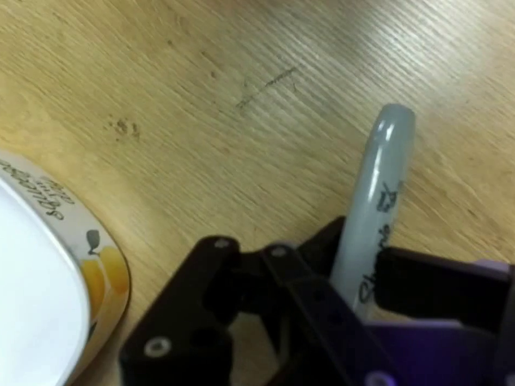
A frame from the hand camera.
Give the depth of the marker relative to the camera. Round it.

0.14 m.

